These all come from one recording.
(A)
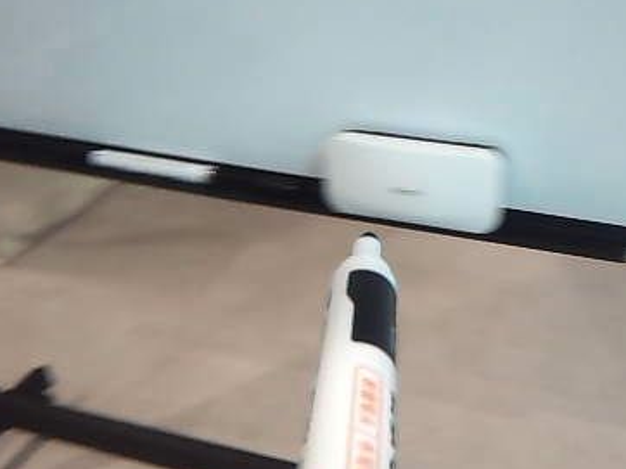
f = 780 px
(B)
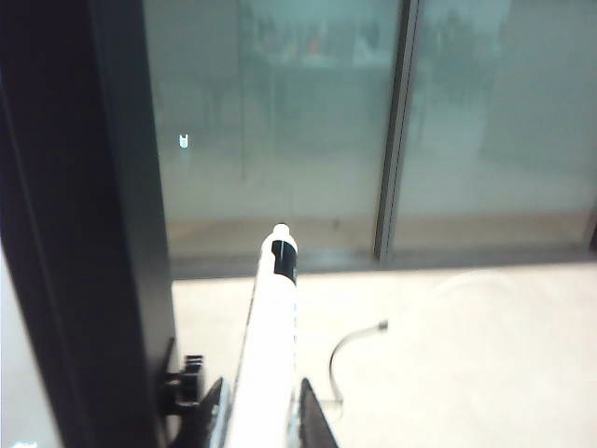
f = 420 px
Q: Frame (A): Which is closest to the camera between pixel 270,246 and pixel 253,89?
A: The nearer one is pixel 253,89.
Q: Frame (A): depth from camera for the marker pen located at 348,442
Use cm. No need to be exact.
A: The camera is 11 centimetres from the marker pen located at 348,442.
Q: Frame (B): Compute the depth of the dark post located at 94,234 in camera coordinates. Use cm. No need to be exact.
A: Roughly 10 centimetres from the viewpoint.
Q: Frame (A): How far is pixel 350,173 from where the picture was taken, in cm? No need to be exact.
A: Close to 56 centimetres.
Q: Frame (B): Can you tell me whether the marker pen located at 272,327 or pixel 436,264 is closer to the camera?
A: The marker pen located at 272,327.
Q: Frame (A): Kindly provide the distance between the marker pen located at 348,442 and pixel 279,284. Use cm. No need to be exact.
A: I get 161 centimetres.
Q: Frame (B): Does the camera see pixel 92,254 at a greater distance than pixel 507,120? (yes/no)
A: No
